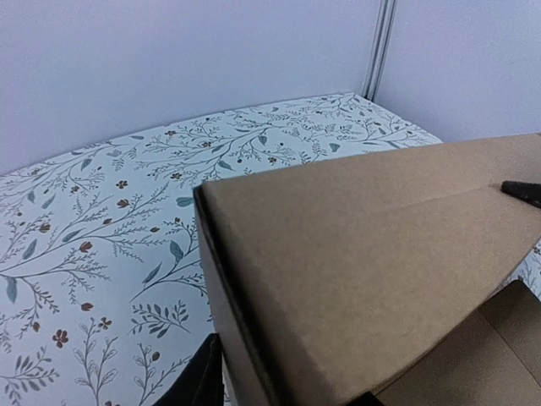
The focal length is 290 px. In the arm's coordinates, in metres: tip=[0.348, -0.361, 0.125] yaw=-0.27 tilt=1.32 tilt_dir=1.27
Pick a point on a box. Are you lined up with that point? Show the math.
Box: pixel (352, 268)
Where the gripper would land if lowered vertically: (268, 347)
Error right in the picture ≈ 0.007 m
Error up in the picture ≈ -0.008 m, after correcting for the viewing angle (in raw pixels, the point is above the landing spot)
Picture right, in the arm's axes = (cos(yaw), sin(yaw)) = (cos(-0.27), sin(-0.27)) = (0.964, -0.267)
Picture up, in the arm's axes = (-sin(yaw), cos(yaw)) = (0.267, 0.964)
Move = error right × picture right + error up × picture up = 0.007 × (0.964, -0.267) + (-0.008) × (0.267, 0.964) = (0.005, -0.010) m
Goal = tip + move = (0.348, -0.361) + (0.005, -0.010) = (0.353, -0.371) m
Length of the move = √(0.005² + (-0.010)²) = 0.011 m
Lined up (within 0.02 m)? 0.011 < 0.02, so yes
